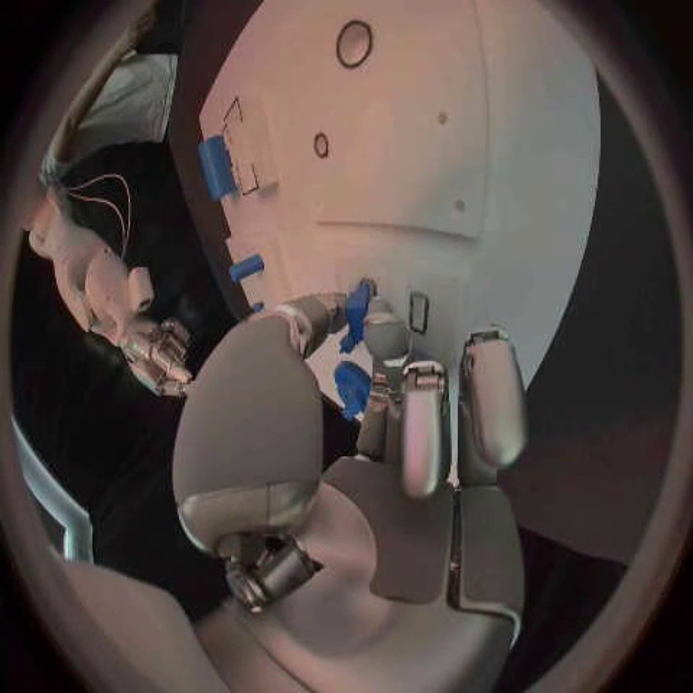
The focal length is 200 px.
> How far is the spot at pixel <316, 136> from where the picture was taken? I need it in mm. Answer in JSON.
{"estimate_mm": 89}
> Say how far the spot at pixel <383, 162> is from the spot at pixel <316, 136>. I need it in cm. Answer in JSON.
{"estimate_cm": 4.6}
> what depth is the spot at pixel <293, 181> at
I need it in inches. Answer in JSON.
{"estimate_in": 5.0}
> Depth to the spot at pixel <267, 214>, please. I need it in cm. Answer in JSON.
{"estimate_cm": 16.9}
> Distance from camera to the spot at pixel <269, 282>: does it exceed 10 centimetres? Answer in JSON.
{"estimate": true}
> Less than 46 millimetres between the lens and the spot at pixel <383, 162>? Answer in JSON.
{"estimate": false}
